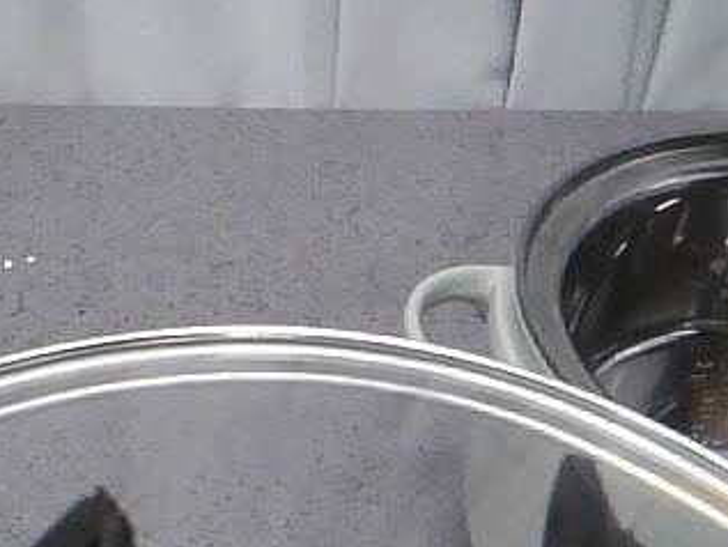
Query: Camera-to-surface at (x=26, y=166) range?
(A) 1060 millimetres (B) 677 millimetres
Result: B
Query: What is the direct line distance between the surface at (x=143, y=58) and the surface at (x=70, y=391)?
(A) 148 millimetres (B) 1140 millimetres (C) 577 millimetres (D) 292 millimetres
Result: C
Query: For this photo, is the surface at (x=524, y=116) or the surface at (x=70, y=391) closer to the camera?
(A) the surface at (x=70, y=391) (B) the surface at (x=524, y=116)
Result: A
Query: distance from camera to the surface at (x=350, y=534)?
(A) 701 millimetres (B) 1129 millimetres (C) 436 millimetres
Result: C
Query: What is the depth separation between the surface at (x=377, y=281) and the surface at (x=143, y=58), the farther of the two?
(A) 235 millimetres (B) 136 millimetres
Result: B
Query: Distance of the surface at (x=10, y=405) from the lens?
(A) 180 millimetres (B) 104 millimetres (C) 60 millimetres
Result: A
